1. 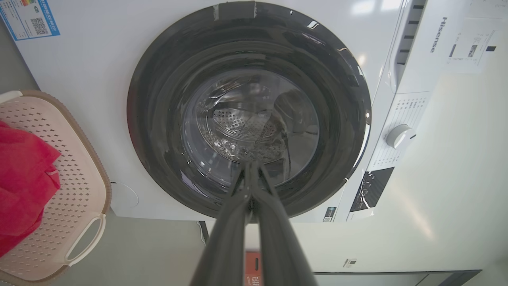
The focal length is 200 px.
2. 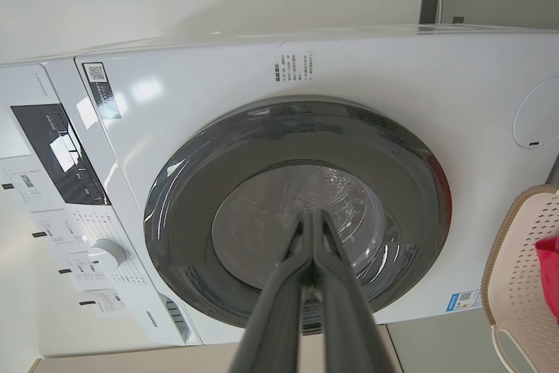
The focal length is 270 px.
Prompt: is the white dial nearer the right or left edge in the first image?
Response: right

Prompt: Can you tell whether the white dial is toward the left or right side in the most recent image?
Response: left

